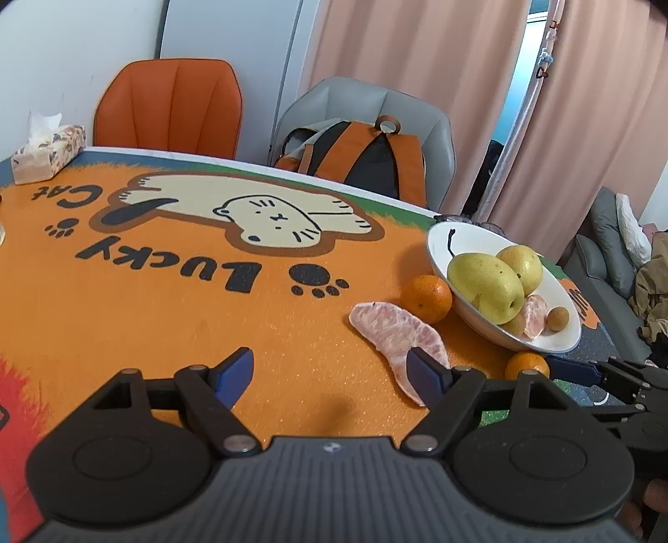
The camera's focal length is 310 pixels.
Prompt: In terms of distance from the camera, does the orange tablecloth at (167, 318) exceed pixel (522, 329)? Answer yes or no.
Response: no

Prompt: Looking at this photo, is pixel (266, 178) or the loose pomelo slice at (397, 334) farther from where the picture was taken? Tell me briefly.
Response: Pixel (266, 178) is more distant.

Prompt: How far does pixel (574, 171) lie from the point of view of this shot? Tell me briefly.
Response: Pixel (574, 171) sits about 1298 mm away.

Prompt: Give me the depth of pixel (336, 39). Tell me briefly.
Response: Estimated at 1101 mm.

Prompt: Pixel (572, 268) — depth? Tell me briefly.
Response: Estimated at 1563 mm.

